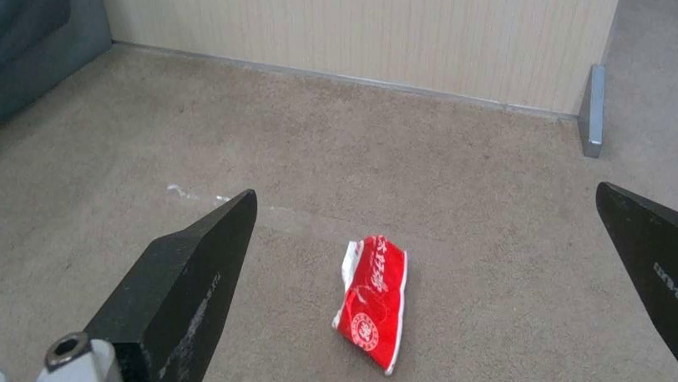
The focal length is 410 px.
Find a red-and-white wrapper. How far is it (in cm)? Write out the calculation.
Position in the image: (366, 320)
Edge pixels: (363, 349), (382, 236)
Size in pixels = √((382 − 363)² + (349 − 236)²) = 115 px
Physical size ≈ 15.0 cm
Distance from the camera = focal length × physical size / size in pixels = 410 × 15.0 / 115 = 53.5 cm
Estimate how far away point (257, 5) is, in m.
0.972
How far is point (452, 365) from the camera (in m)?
0.546
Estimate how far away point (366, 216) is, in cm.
72.3
